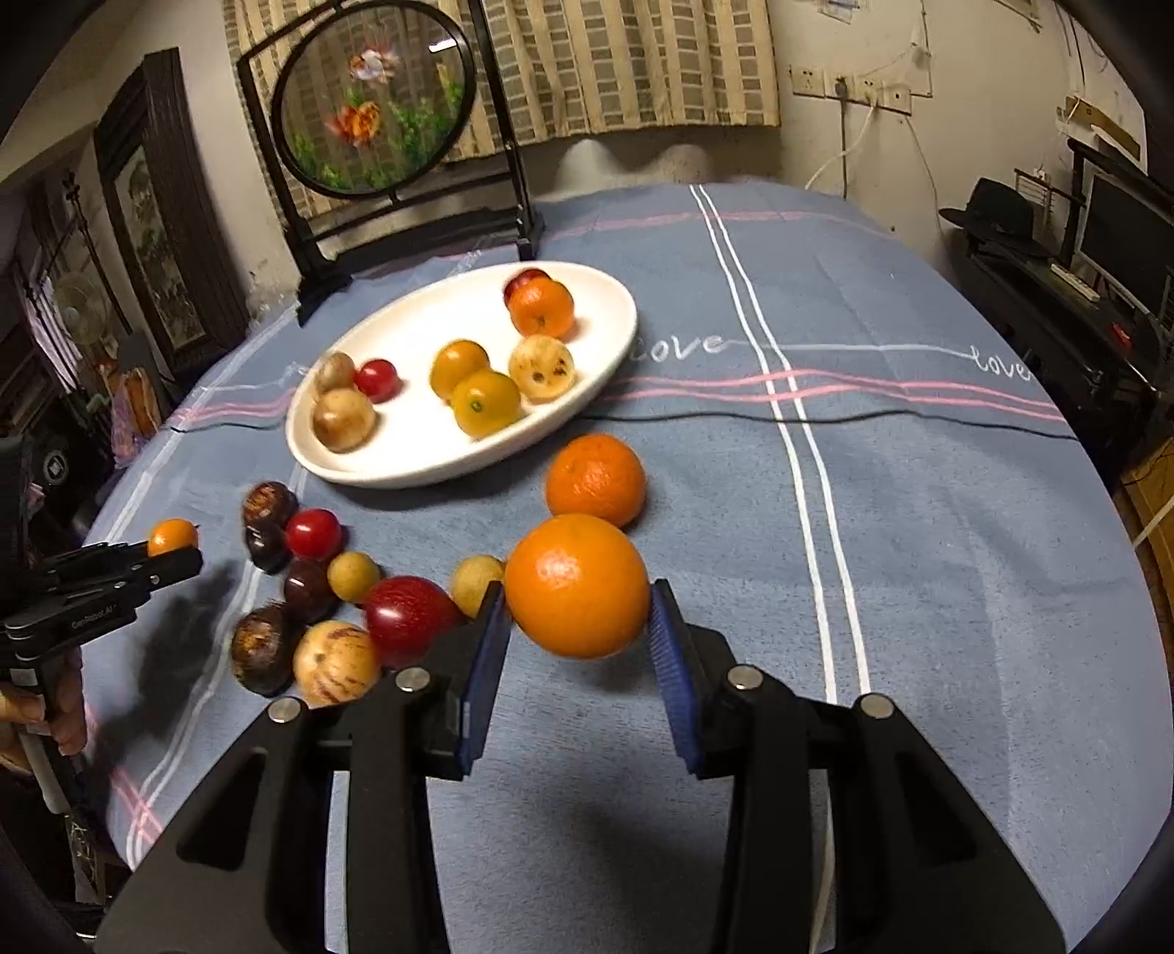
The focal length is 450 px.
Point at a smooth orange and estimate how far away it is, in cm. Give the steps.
Pixel: (540, 306)
Edge pixels: (508, 307), (574, 307)
Span in pixels = 574 - 508 = 66 px
Real span ≈ 4.5 cm
Distance = focal length · real span / span in pixels = 450 · 4.5 / 66 = 30.7 cm
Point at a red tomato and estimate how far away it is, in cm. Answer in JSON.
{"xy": [315, 531], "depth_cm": 20.8}
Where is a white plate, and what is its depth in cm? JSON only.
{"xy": [417, 445], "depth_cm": 26.3}
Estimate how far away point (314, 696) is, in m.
0.139
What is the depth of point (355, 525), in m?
0.231
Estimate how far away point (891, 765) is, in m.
0.047
